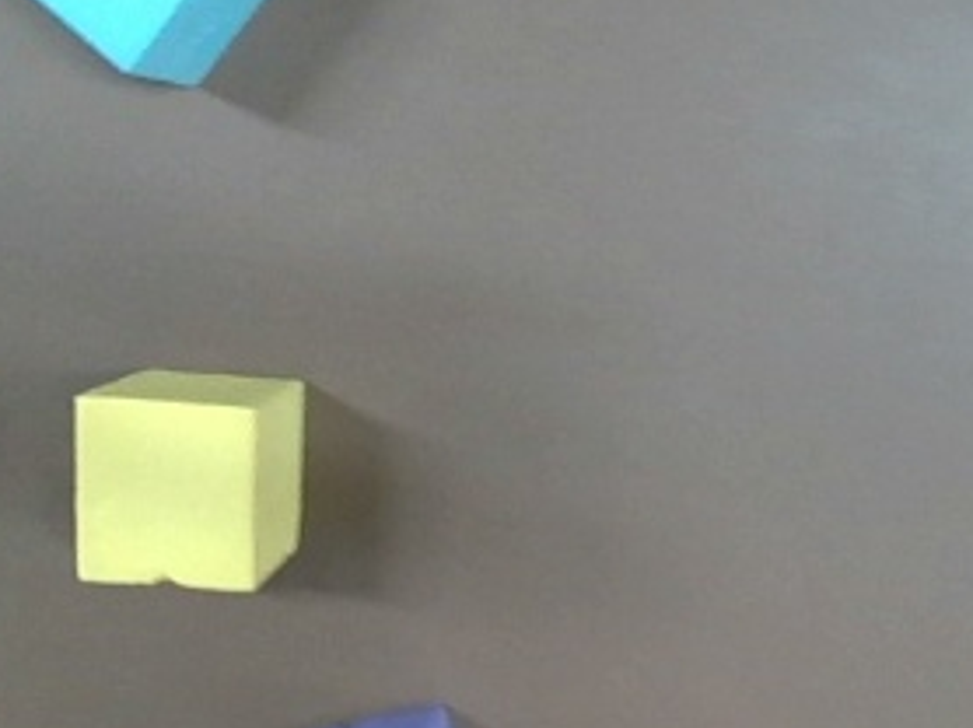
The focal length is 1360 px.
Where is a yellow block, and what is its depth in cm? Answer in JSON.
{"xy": [190, 460], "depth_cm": 42.3}
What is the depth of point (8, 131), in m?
0.473
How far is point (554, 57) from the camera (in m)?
0.462
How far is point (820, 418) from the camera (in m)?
0.479
